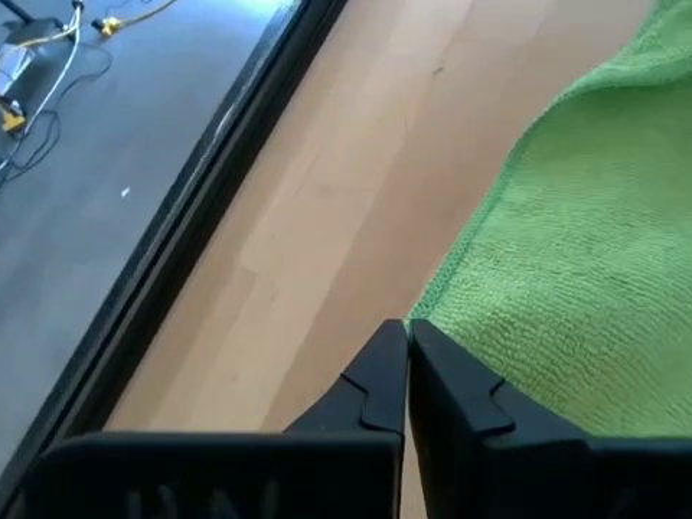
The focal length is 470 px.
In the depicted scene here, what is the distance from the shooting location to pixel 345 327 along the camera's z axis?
0.23 meters

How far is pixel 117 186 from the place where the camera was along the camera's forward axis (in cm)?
199.6

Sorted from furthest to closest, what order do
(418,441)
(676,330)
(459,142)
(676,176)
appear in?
(459,142), (676,176), (676,330), (418,441)

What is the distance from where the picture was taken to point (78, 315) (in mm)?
1764

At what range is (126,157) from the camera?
2057 millimetres

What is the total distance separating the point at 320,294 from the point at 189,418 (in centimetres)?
9.8

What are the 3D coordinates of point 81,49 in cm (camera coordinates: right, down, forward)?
(-149.7, -118.9, 269.8)

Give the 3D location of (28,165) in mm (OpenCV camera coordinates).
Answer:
(-1599, -475, 2403)

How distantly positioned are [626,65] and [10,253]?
253.3 centimetres

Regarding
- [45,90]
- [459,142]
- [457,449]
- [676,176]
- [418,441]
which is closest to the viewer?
[457,449]

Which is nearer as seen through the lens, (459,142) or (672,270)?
(672,270)

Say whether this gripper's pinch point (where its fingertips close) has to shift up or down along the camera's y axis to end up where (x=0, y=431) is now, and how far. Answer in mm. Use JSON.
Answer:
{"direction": "down", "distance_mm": 591}

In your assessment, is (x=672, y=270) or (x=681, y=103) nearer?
(x=672, y=270)

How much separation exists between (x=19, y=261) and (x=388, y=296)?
2.35m

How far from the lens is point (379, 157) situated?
10.67 inches

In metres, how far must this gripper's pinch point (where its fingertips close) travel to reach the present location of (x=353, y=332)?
0.12

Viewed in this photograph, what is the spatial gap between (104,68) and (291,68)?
2.62 meters

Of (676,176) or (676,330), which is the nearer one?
(676,330)

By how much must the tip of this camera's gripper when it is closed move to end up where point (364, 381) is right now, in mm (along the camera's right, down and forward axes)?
(-12, -1, -36)

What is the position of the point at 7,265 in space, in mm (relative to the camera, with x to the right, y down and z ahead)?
(-1489, 29, 2104)

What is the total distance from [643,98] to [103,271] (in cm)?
193.2

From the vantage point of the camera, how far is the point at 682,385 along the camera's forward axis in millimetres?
139

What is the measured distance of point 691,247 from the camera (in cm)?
15.4

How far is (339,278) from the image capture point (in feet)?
0.81

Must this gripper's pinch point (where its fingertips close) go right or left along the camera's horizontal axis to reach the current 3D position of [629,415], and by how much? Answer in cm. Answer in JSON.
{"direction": "right", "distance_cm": 7.3}

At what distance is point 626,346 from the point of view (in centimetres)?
14.5

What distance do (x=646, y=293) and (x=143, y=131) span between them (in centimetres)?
224.4
